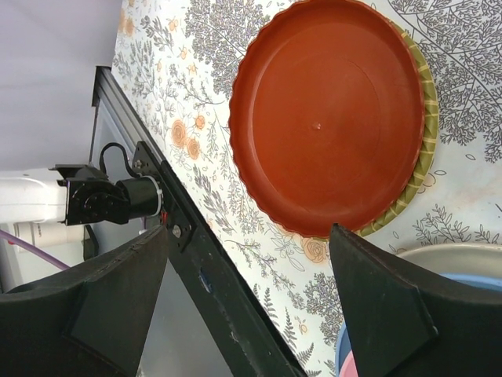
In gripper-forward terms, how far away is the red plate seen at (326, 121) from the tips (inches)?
about 4.5 in

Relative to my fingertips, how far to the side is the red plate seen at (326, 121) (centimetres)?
5.9 cm to the right

